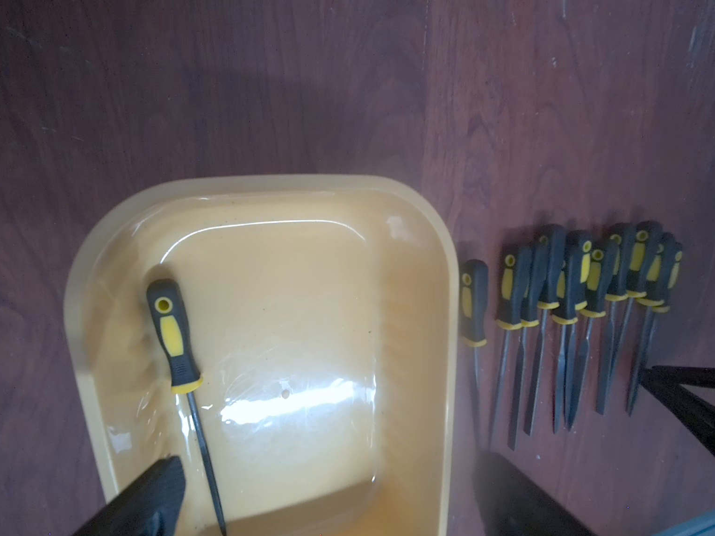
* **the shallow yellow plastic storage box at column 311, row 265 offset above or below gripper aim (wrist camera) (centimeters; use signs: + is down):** -1
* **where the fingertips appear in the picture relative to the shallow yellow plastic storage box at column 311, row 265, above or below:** below
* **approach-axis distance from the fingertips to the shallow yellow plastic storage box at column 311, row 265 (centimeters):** 12
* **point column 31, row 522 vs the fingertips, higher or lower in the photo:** lower
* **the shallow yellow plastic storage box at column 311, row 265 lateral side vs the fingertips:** left
